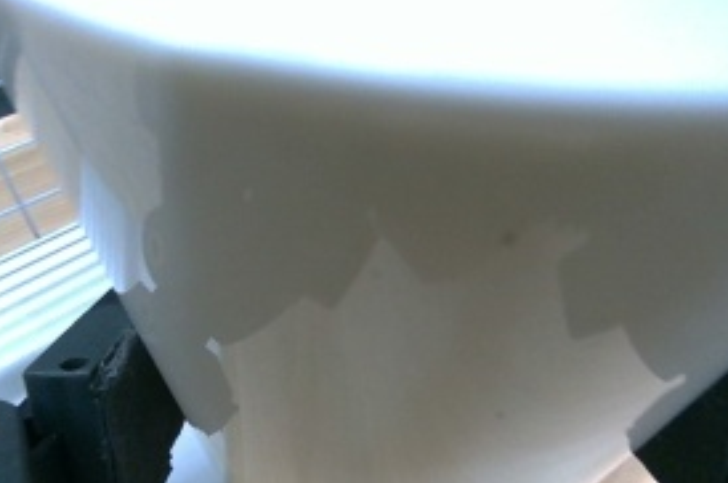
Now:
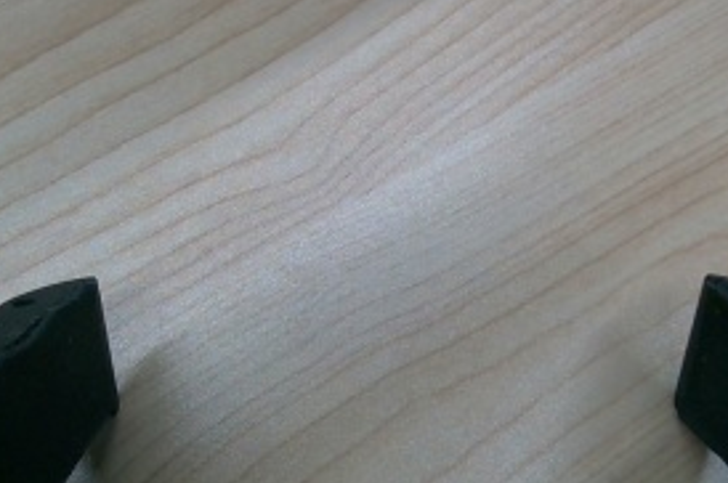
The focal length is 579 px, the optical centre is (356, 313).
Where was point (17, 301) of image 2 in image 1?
on the gripper
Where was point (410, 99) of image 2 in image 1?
out of view
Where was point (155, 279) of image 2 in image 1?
out of view
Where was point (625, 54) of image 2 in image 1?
out of view
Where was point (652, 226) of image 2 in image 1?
out of view
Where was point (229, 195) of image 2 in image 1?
out of view
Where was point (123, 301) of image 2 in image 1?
out of view
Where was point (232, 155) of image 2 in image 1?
out of view
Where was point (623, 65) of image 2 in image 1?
out of view
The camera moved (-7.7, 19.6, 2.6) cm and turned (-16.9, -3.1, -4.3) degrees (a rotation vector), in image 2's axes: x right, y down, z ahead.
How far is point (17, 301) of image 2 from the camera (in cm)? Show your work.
Same point in image 1: it moves with the camera, so can't triangulate
Depth by eye ≈ 7.7 cm
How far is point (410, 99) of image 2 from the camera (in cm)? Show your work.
Same point in image 1: out of view, so can't triangulate
Depth by eye ≈ 12.2 cm
